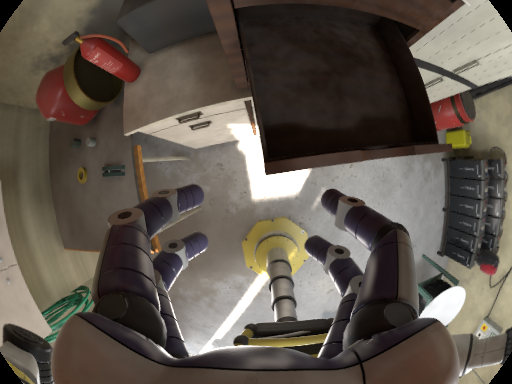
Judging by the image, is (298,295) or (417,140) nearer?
(417,140)

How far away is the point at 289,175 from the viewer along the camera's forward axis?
145.8 cm

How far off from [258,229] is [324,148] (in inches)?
46.66

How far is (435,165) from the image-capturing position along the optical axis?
1.36 m

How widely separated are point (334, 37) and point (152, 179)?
1698mm

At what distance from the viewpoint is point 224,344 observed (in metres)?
1.72

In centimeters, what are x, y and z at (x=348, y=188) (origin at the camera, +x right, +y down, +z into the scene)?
(80.7, -3.1, 144.7)

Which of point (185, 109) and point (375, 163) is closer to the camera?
point (185, 109)

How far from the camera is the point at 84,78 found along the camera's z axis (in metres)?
0.42

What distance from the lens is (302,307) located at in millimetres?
1600

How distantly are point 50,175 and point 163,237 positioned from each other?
120.1 cm

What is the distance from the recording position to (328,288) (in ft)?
5.13

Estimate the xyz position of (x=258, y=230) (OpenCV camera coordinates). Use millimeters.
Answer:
(21, 317, 1473)

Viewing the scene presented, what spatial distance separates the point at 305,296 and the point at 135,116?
1959 mm

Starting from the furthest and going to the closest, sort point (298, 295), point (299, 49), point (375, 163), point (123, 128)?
point (298, 295)
point (375, 163)
point (123, 128)
point (299, 49)

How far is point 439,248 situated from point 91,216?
3528 millimetres

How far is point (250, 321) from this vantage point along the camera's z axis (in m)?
1.65

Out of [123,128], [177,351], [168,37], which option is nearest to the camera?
[177,351]

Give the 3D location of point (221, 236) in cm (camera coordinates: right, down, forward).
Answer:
(-30.2, 39.0, 154.2)

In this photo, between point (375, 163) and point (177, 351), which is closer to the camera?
point (177, 351)

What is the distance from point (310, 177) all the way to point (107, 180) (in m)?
1.41

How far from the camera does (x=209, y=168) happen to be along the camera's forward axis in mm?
1480

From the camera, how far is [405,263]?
0.198ft
